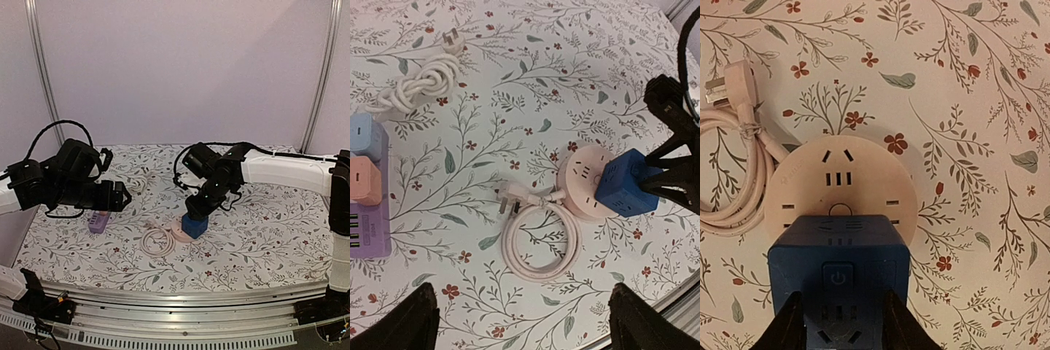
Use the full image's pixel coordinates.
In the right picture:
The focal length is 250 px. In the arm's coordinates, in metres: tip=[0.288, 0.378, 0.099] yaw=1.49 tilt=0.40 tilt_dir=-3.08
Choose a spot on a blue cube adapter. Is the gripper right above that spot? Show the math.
Blue cube adapter: pixel (838, 281)
Going straight down, the gripper lands at: (843, 300)
Gap right in the picture ≈ -0.002 m
Gap up in the picture ≈ 0.010 m
Picture right, in the arm's axes = (cos(yaw), sin(yaw)) = (cos(1.49), sin(1.49)) = (0.081, 0.997)
Picture up, in the arm's axes = (-sin(yaw), cos(yaw)) = (-0.997, 0.081)
Move = gap right × picture right + gap up × picture up = -0.002 × (0.081, 0.997) + 0.010 × (-0.997, 0.081) = (-0.010, -0.001) m
Target = tip + move = (0.288, 0.378) + (-0.010, -0.001) = (0.278, 0.377) m
Length of the move = √((-0.010)² + (-0.001)²) = 0.010 m
Lined up (within 0.02 m)? 0.010 < 0.02, so yes
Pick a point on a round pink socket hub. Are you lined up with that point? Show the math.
Round pink socket hub: pixel (842, 175)
Going straight down, the gripper lands at: (843, 300)
Gap right in the picture ≈ -0.002 m
Gap up in the picture ≈ 0.050 m
Picture right, in the arm's axes = (cos(yaw), sin(yaw)) = (cos(1.49), sin(1.49)) = (0.081, 0.997)
Picture up, in the arm's axes = (-sin(yaw), cos(yaw)) = (-0.997, 0.081)
Move = gap right × picture right + gap up × picture up = -0.002 × (0.081, 0.997) + 0.050 × (-0.997, 0.081) = (-0.050, 0.002) m
Target = tip + move = (0.288, 0.378) + (-0.050, 0.002) = (0.238, 0.380) m
Length of the move = √((-0.050)² + 0.002²) = 0.050 m
Lined up (within 0.02 m)? 0.050 ≥ 0.02, so no
